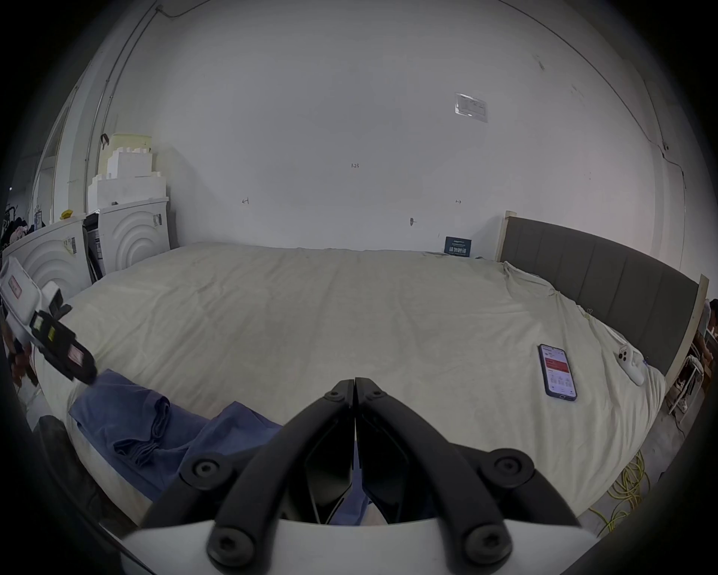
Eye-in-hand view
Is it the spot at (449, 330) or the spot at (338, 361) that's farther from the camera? The spot at (449, 330) is farther.
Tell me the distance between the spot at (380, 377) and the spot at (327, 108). Somewhere around 50.5 inches.
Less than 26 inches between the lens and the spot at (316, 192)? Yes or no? No.
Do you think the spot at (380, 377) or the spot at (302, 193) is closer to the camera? Closer: the spot at (380, 377)
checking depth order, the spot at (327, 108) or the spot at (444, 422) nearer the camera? Closer: the spot at (444, 422)
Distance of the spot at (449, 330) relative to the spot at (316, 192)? It's about 39.1 inches.
